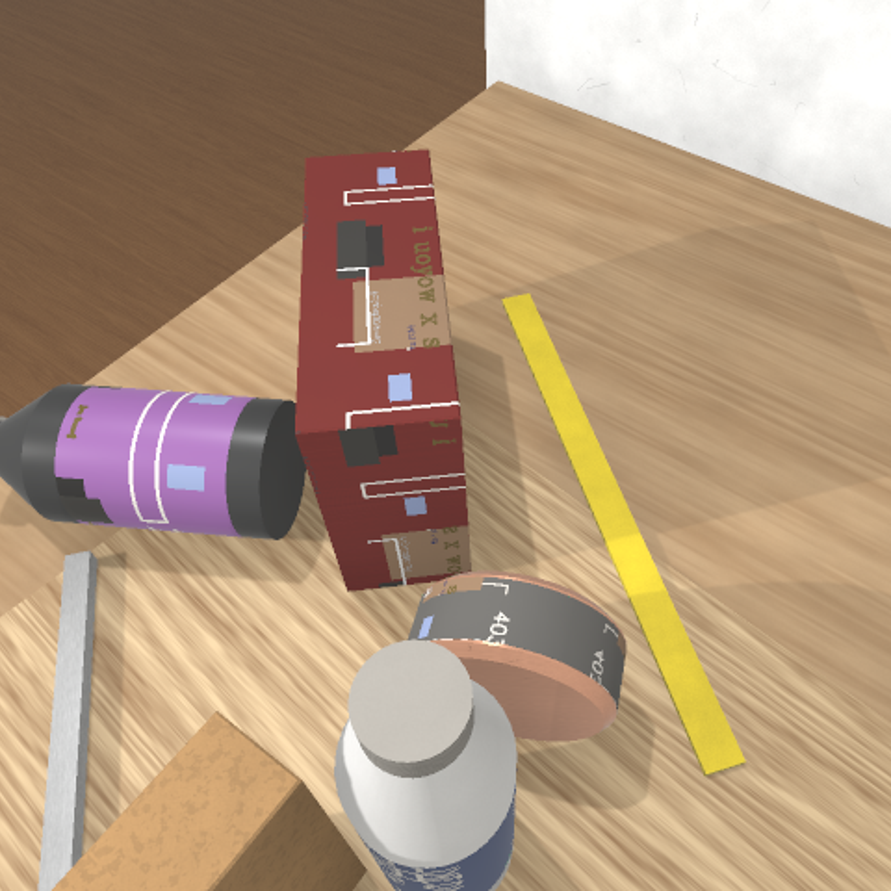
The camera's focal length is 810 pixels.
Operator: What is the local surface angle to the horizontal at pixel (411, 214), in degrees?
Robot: Around 0°.
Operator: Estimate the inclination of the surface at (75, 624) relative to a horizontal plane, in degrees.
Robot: Around 2°.
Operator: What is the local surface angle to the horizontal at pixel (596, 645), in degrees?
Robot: Around 46°.
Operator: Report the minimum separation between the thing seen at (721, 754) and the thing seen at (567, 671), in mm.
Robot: Around 33 millimeters.
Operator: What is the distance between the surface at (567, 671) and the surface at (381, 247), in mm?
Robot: Around 191 millimeters.
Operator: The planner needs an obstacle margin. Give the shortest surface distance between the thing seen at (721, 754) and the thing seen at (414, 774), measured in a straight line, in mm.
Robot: Around 81 millimeters.
